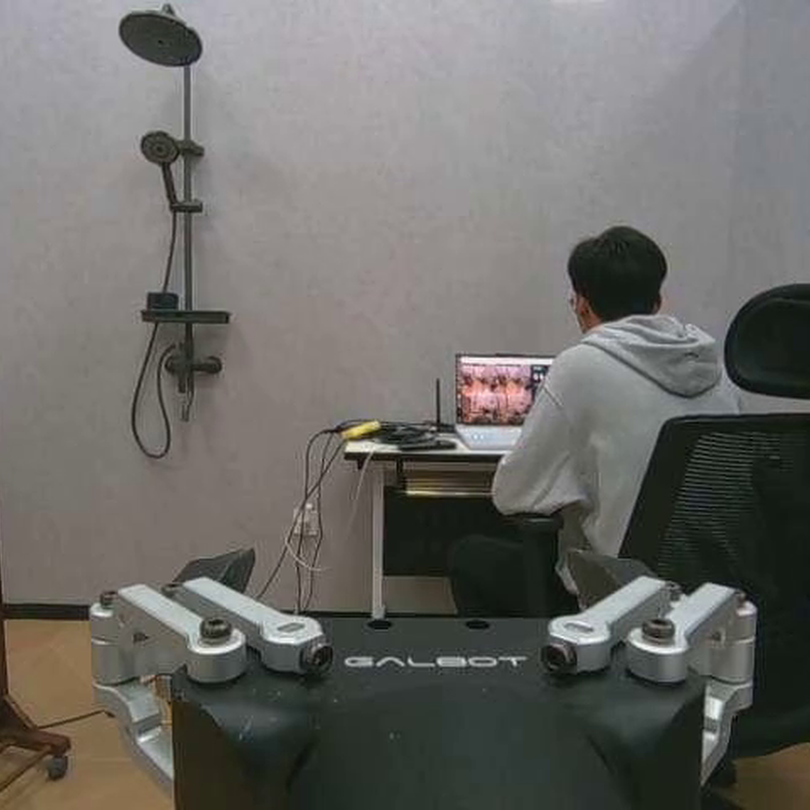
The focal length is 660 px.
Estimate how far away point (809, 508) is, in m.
1.03
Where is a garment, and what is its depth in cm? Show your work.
Location: (642, 370)
Opposite edges: (540, 512), (694, 328)
Apparent size = sqrt((694 - 540)**2 + (512 - 328)**2) = 240 px
True size ~ 44.4 cm
Distance from the camera = focal length * true size / apparent size = 660 * 44.4 / 240 = 122.1 cm
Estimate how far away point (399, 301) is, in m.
2.23
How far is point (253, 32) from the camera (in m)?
2.15
